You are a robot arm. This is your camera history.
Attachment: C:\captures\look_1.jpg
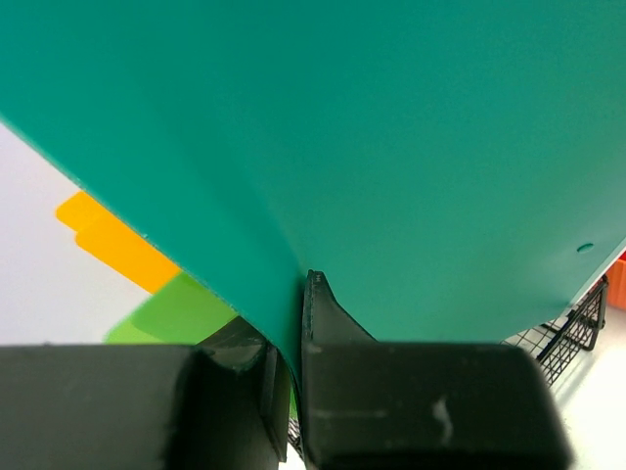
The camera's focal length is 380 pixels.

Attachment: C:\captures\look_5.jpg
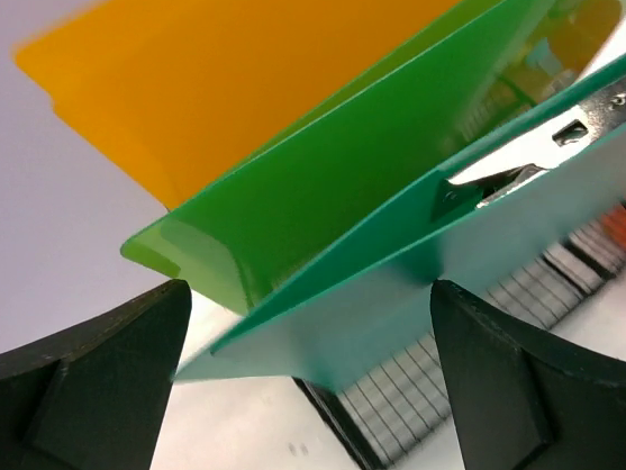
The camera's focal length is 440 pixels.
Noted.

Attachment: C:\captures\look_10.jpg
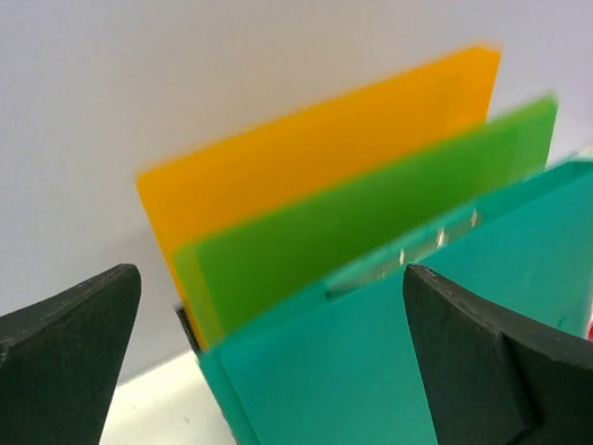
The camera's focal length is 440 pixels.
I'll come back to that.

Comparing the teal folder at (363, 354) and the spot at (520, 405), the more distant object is the teal folder at (363, 354).
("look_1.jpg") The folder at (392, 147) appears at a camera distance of 12.0 centimeters.
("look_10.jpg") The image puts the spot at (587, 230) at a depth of 25.1 centimeters.
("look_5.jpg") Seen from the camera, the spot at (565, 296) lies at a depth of 39.4 centimeters.
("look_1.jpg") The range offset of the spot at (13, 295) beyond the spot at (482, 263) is 17.0 centimeters.
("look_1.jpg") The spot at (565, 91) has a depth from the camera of 12.6 centimeters.
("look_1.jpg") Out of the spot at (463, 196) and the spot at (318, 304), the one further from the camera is the spot at (463, 196).
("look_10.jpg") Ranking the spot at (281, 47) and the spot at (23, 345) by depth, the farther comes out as the spot at (281, 47).
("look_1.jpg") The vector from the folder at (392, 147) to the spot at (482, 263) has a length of 8.8 centimeters.
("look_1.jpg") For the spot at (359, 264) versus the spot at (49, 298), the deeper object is the spot at (49, 298).
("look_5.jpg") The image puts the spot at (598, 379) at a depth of 6.2 centimeters.
